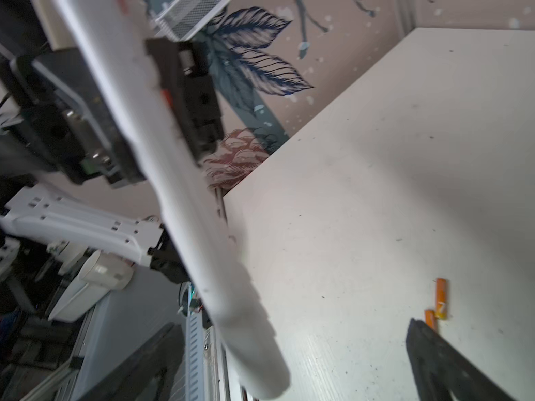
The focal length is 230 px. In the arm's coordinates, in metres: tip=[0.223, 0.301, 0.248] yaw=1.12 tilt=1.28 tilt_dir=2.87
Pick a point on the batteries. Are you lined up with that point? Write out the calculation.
Batteries: pixel (441, 299)
Where the gripper would land if lowered vertically: (406, 392)
Error right in the image ≈ 0.066 m
Error up in the image ≈ 0.074 m
Image right, in the arm's axes = (cos(yaw), sin(yaw)) = (cos(1.12), sin(1.12)) = (0.436, 0.900)
Image up, in the arm's axes = (-sin(yaw), cos(yaw)) = (-0.900, 0.436)
Move = error right × image right + error up × image up = 0.066 × (0.436, 0.900) + 0.074 × (-0.900, 0.436) = (-0.038, 0.092) m
New position = tip + move = (0.223, 0.301) + (-0.038, 0.092) = (0.185, 0.393) m
Distance to move = √((-0.038)² + 0.092²) = 0.100 m
Lined up (within 0.02 m)? 0.100 ≥ 0.02, so no
